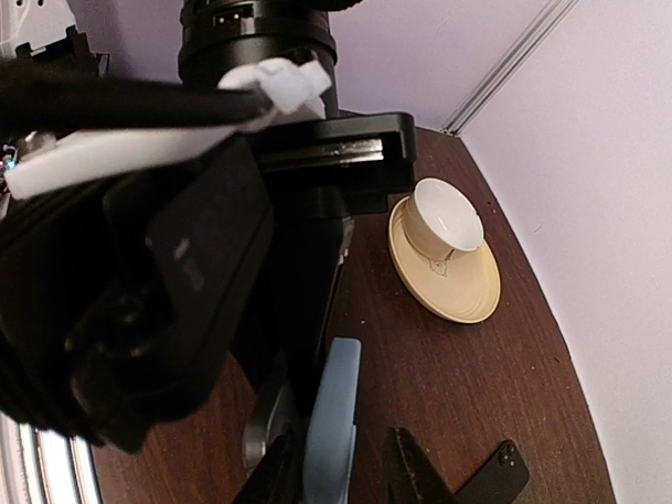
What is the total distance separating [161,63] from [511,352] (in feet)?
2.178

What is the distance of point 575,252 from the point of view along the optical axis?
586mm

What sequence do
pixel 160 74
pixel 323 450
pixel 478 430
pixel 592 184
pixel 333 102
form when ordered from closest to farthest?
pixel 323 450 → pixel 333 102 → pixel 478 430 → pixel 160 74 → pixel 592 184

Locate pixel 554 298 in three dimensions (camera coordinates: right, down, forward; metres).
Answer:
(0.413, 0.089, 0.623)

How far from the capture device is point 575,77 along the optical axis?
553 mm

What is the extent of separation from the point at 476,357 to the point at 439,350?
0.065 metres

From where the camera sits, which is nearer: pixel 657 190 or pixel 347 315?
pixel 347 315

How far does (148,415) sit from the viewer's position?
0.106 ft

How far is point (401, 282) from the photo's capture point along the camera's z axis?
1.514ft

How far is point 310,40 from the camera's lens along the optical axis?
0.349ft

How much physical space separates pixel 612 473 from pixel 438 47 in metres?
0.863

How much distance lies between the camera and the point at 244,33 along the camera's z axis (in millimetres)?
95

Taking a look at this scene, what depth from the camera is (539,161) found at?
643 millimetres

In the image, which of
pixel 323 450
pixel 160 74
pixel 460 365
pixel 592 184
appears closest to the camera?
pixel 323 450

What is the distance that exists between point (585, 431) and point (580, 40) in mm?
711

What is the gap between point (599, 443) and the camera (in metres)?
0.494

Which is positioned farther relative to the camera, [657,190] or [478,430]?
[657,190]

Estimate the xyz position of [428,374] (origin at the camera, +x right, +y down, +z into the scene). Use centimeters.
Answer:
(10.7, 14.1, 40.8)

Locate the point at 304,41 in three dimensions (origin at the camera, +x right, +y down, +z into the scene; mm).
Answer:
(-10, -66, 105)

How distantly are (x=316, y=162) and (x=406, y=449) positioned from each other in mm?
78

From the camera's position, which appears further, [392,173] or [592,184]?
[592,184]

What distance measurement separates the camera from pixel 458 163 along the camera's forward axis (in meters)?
0.702

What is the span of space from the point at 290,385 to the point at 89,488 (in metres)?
0.238
